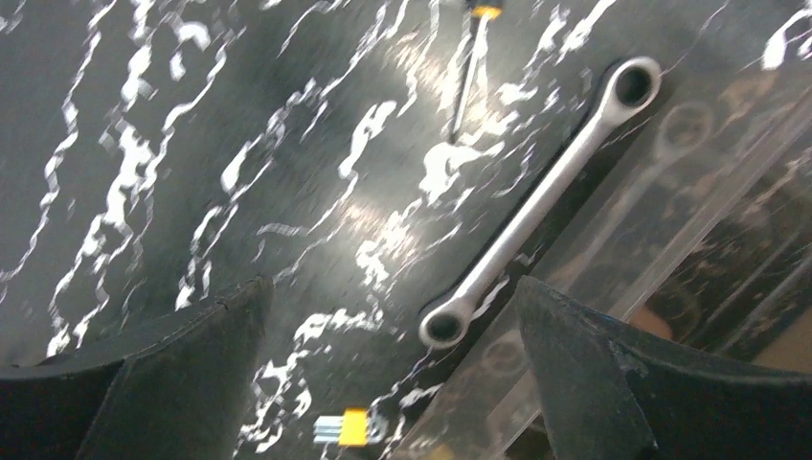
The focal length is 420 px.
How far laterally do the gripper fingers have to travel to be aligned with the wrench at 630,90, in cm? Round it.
Something like 14 cm to the right.
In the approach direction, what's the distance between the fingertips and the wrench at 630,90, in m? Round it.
0.14 m forward.
